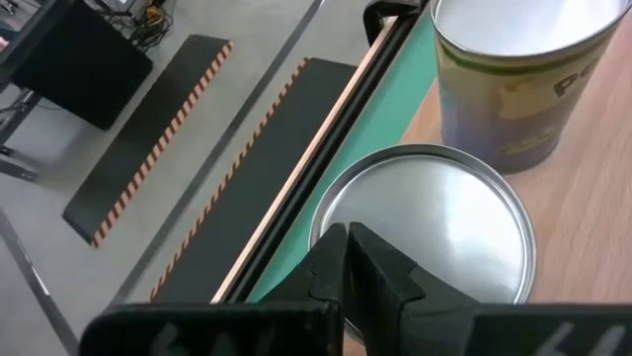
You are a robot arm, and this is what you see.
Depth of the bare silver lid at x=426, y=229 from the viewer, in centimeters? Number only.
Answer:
12.3
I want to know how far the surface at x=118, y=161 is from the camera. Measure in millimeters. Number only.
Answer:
1978
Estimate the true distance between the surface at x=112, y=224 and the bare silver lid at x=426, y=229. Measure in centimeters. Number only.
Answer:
206.2
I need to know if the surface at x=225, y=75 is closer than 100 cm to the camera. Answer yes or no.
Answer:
No.
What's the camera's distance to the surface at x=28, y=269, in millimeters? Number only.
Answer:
1896
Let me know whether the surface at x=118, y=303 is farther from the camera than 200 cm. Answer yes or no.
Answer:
No.
